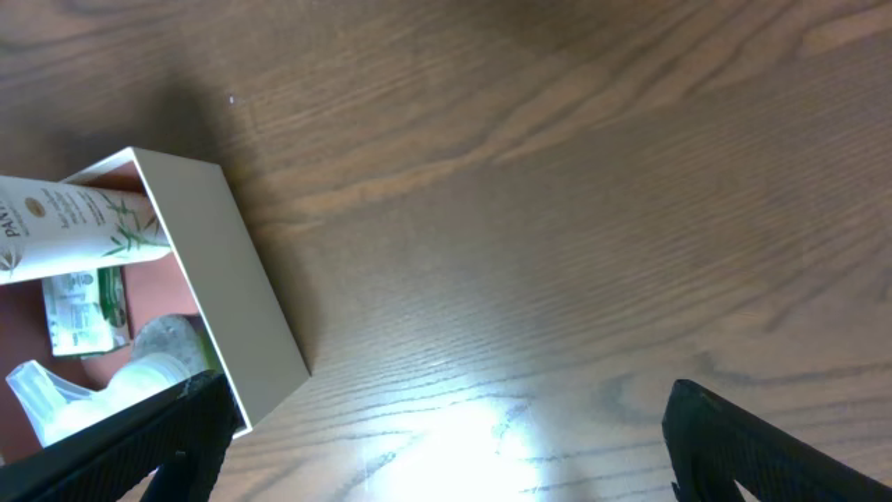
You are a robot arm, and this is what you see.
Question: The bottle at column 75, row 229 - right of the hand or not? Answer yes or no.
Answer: no

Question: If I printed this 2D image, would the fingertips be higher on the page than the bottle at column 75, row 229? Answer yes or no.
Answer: no

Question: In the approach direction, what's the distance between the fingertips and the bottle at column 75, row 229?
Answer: 0.164 m

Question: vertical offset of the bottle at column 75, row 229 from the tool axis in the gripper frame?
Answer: 0.025 m down

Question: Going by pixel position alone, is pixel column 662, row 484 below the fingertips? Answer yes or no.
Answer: yes

